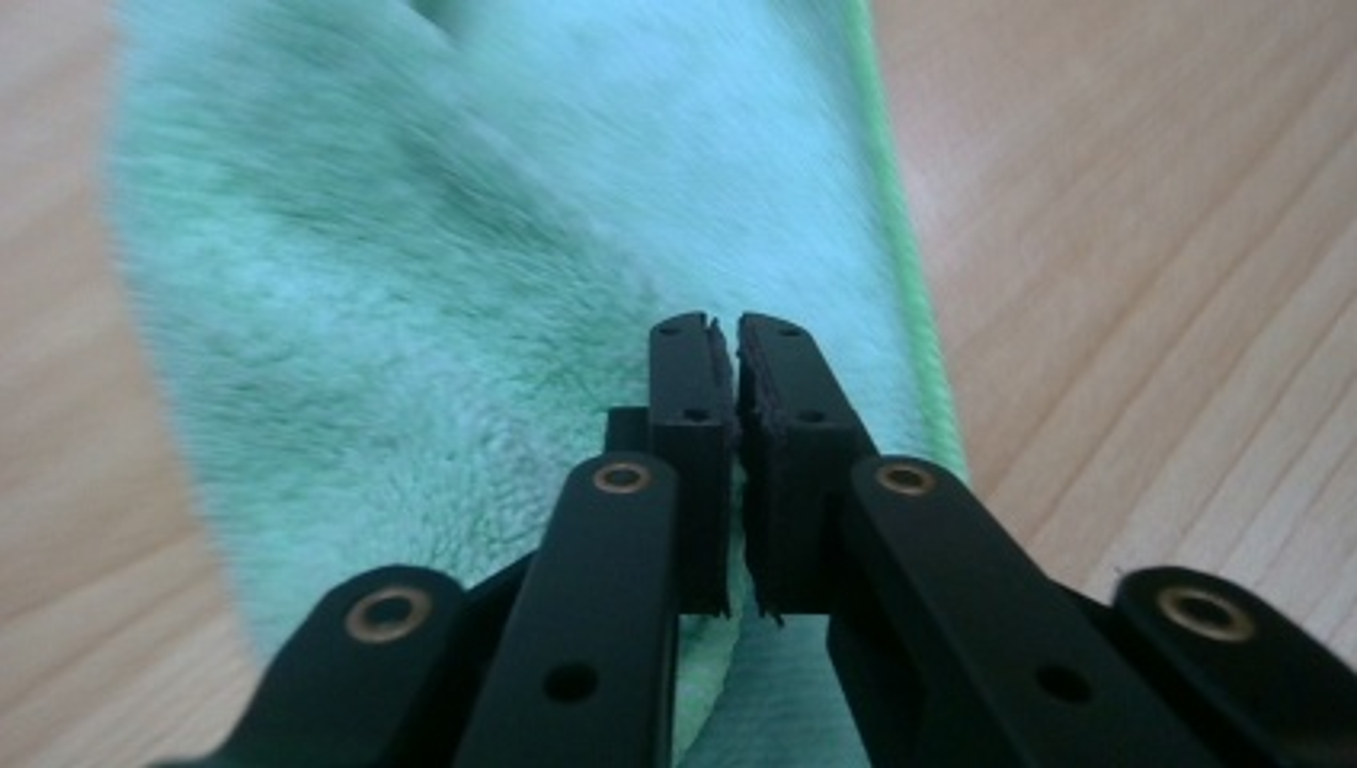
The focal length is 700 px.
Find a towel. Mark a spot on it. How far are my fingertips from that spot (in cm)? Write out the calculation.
Where the fingertips would meet: pixel (709, 354), depth ≈ 10.8 cm
Towel: pixel (440, 184), depth ≈ 12.8 cm
Forward = object depth − fingertip depth = 12.8 − 10.8 = 2.0 cm
Right of the fingertips ≈ -4.9 cm
Down from the fingertips ≈ -3.2 cm
Distance = √(forward² + right² + down²) = √(2.0² + (-4.9)² + (-3.2)²) = 6.2 cm
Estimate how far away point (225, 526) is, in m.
0.113
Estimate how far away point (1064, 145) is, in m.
0.142
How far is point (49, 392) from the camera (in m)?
0.129
